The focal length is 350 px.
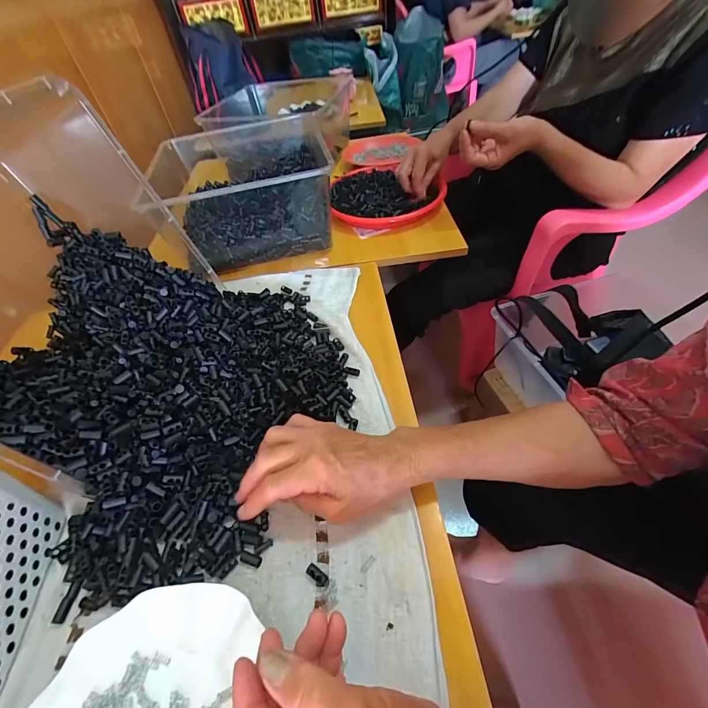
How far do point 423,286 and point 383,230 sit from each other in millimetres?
148

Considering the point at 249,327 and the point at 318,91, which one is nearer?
the point at 249,327

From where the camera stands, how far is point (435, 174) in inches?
25.93

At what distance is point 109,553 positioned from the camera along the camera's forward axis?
30.9 cm

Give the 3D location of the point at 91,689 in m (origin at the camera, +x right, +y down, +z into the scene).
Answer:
(-0.193, 0.247, 0.257)

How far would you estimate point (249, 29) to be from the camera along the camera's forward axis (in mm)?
1494

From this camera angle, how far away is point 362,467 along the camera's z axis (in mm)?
287

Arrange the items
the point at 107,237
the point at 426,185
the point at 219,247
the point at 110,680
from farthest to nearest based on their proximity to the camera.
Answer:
the point at 426,185 → the point at 219,247 → the point at 107,237 → the point at 110,680

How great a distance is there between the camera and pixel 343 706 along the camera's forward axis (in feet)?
0.59

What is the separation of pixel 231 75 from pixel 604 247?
102.2 centimetres

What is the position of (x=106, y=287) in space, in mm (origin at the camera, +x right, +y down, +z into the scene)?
(-301, -80, 425)

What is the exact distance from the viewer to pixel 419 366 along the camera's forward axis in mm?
1154

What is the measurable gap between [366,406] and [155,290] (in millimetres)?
296

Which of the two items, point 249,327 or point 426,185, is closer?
point 249,327

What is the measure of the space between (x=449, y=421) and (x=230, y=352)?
0.69 m

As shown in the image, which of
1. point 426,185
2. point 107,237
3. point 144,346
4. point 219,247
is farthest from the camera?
point 426,185

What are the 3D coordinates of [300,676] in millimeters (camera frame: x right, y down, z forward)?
(-29, 178, 192)

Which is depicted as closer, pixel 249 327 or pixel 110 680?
pixel 110 680

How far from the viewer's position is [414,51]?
4.386ft

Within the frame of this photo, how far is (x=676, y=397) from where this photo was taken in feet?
0.90

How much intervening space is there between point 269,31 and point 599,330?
1.80m

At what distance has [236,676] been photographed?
8.31 inches

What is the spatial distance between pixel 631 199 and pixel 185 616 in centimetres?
87.6
